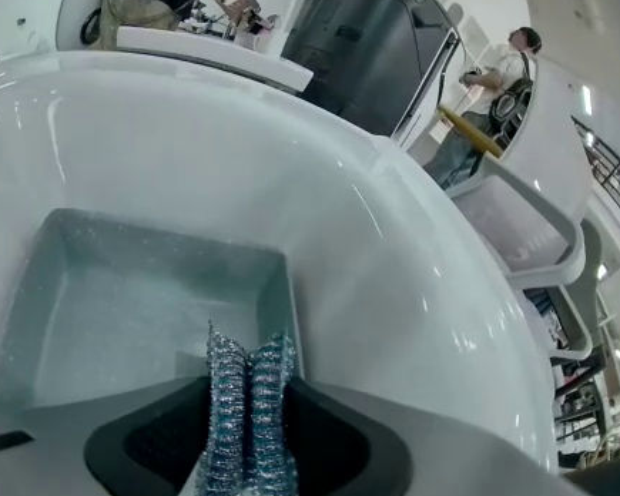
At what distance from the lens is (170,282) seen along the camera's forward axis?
0.399 ft

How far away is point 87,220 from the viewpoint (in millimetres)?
80

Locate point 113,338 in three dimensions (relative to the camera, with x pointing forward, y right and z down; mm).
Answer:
(85, -114, 52)

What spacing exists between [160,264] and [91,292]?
0.051m

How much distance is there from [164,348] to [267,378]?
74 millimetres

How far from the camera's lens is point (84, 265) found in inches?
3.55

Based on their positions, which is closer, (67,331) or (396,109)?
(67,331)

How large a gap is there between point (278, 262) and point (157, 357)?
0.326 ft

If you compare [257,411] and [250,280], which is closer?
[257,411]

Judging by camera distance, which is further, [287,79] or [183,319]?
[287,79]

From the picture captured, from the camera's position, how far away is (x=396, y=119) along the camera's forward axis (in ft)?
3.036

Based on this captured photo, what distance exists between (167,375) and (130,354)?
0.026m

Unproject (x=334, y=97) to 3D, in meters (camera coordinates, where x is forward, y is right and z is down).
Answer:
(0.816, 0.122, -0.607)

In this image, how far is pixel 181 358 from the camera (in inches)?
4.08

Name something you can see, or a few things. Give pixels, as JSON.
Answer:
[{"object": "silvery steel-wool scrubber", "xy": [245, 428]}]

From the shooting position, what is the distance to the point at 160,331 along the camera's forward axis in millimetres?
105

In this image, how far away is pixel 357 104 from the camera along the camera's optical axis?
82.2 cm

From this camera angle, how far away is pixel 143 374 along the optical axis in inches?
3.37
